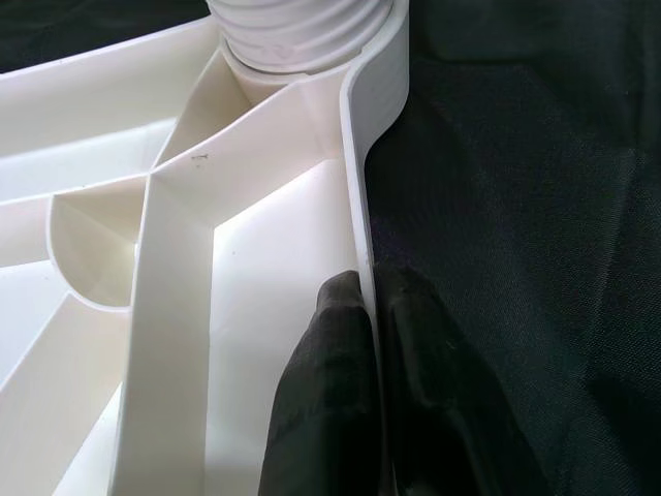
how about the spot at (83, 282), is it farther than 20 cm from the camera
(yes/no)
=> No
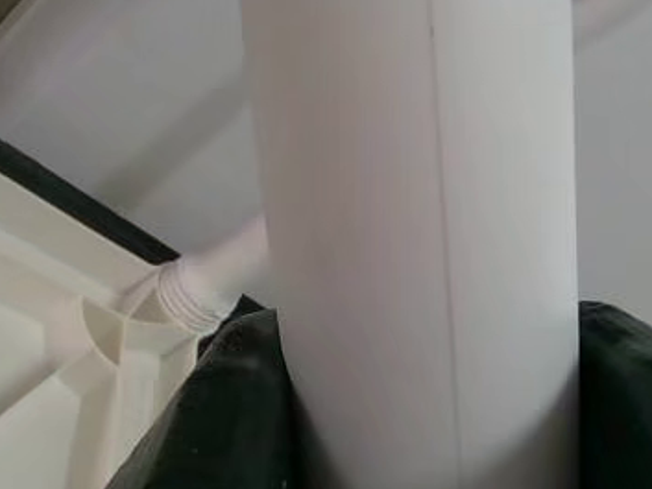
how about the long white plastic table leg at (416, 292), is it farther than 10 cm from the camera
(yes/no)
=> No
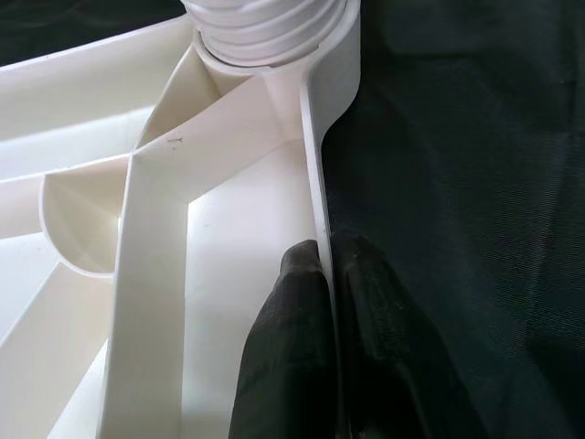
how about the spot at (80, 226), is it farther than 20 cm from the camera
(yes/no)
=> No
